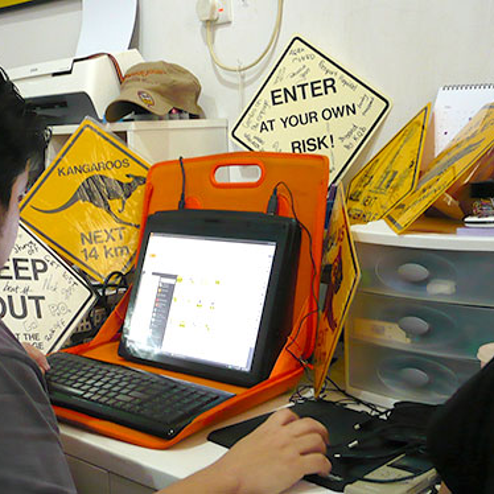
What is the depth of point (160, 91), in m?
1.686
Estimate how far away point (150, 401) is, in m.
1.085
